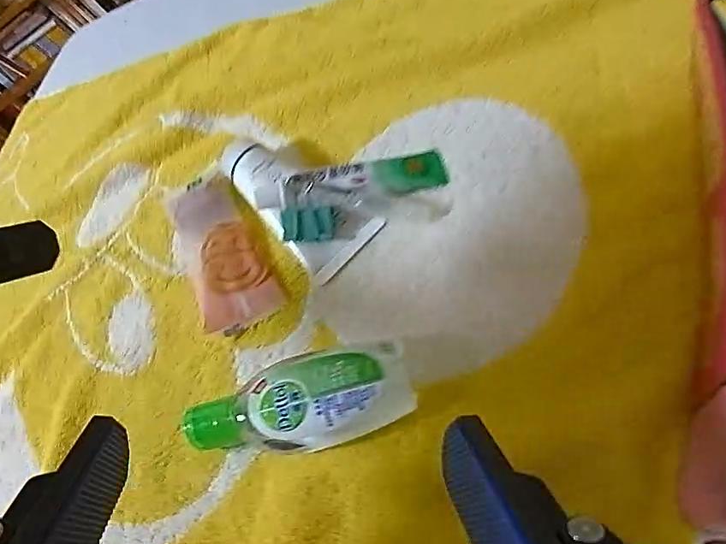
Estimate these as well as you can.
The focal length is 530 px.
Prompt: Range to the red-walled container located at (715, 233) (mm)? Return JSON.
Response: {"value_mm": 152}

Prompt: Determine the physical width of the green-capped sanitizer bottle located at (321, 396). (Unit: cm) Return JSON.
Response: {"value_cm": 4.0}

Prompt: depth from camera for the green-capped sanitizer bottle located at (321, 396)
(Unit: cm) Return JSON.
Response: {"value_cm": 20.5}

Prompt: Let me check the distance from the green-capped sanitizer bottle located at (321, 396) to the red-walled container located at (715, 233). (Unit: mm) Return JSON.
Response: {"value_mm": 173}

